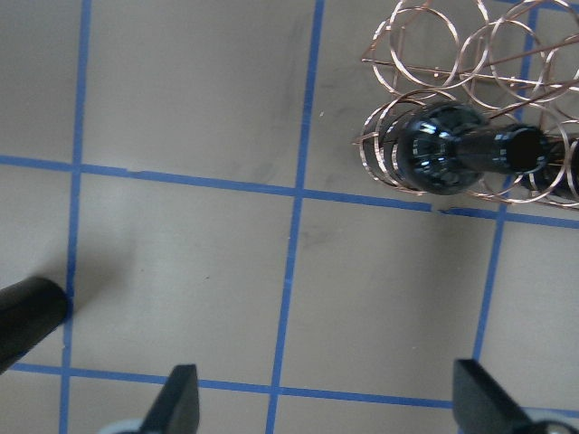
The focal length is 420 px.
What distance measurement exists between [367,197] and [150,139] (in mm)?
249

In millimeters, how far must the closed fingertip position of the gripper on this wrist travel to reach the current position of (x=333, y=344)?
352

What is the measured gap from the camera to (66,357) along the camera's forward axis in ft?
1.588

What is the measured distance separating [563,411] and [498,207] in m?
0.278

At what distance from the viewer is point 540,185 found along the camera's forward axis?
420mm

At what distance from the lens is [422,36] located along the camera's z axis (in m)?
0.456

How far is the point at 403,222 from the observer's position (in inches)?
18.97

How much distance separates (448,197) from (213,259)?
0.910 feet

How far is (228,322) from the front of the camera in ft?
1.598

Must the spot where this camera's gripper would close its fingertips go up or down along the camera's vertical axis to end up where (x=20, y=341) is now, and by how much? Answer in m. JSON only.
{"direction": "down", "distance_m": 0.055}

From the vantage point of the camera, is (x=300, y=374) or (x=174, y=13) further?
(x=300, y=374)

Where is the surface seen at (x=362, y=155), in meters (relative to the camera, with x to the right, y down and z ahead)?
(0.073, -0.064, 0.452)

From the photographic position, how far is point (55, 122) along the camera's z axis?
0.450 m

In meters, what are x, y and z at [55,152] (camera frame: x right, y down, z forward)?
(-0.260, -0.068, 0.454)

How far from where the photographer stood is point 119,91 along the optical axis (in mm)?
449

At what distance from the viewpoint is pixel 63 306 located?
18.21 inches

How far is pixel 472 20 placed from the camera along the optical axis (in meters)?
0.456

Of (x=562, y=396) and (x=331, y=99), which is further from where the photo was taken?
(x=562, y=396)

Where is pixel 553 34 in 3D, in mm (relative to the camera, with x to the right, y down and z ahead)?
(288, -200, 463)

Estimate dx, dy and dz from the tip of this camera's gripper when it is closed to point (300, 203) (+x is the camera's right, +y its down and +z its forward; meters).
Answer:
(-0.004, -0.072, 0.314)

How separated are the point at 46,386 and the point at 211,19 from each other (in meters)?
0.458

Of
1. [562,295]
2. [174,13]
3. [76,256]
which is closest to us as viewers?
[174,13]

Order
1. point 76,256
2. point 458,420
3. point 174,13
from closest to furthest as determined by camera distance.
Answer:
point 458,420 → point 174,13 → point 76,256

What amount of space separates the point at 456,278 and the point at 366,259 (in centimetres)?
11.0

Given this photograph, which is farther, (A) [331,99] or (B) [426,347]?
(B) [426,347]

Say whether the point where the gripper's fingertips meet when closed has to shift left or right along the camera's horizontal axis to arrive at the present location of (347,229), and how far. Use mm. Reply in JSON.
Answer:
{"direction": "right", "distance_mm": 50}

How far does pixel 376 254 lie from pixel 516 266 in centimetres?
16.8
